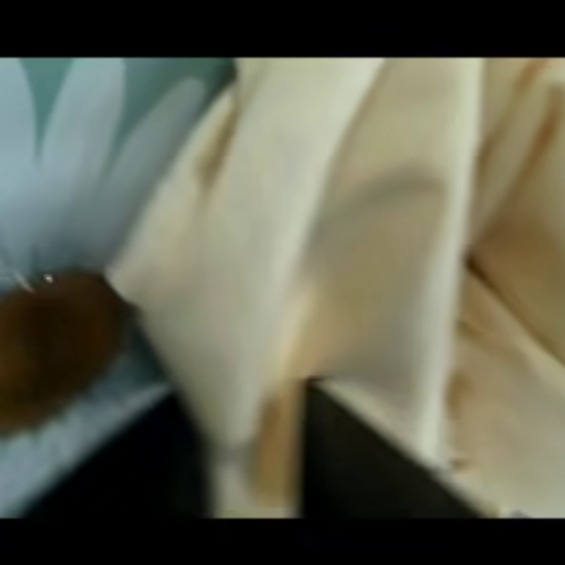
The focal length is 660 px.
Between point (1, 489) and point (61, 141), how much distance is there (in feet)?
0.263

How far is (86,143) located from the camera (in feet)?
0.365

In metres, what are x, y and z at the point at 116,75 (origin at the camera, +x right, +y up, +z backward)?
(-0.027, 0.034, -0.109)

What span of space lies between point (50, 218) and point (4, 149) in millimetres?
16

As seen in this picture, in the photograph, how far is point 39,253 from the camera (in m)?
0.116

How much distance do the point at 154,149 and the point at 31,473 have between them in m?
0.078

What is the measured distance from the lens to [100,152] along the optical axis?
4.48 inches

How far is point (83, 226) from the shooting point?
11.9cm

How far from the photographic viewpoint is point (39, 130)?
104 millimetres

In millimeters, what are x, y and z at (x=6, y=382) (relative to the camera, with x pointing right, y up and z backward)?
(-53, -19, -125)

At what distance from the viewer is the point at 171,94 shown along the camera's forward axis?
118 millimetres

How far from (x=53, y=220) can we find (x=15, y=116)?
2.1 cm

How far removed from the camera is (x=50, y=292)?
0.120 metres

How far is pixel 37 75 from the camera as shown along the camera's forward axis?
0.099 meters

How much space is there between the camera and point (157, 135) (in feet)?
0.395

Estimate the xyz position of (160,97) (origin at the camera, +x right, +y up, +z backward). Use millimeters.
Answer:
(-22, 33, -117)
